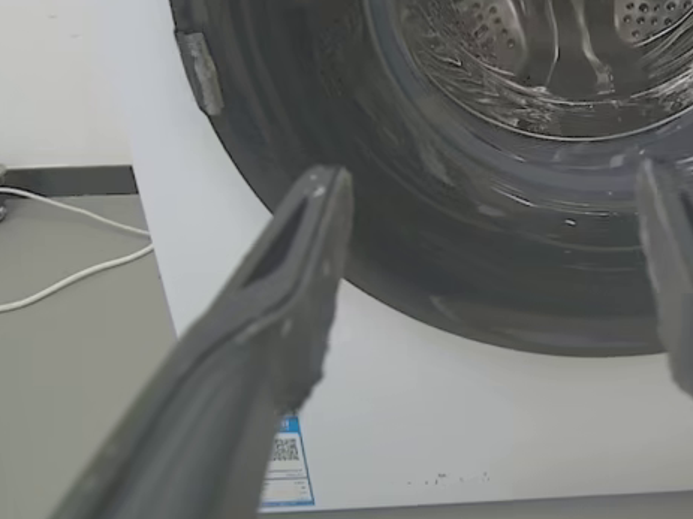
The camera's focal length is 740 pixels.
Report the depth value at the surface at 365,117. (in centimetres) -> 43.8
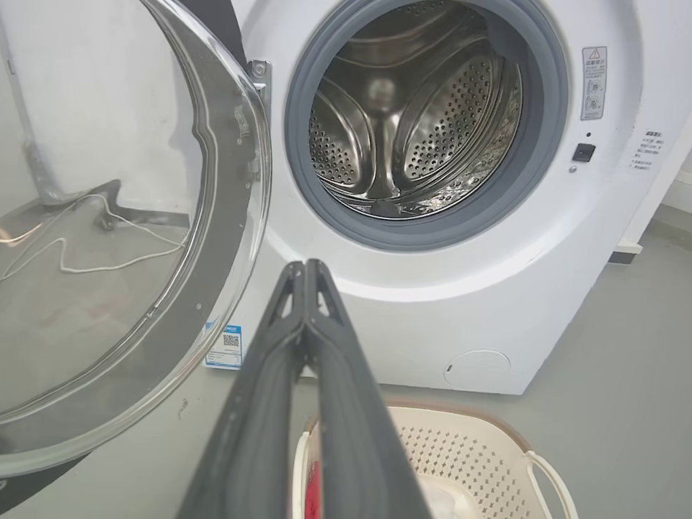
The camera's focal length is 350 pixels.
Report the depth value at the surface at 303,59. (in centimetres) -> 39.7
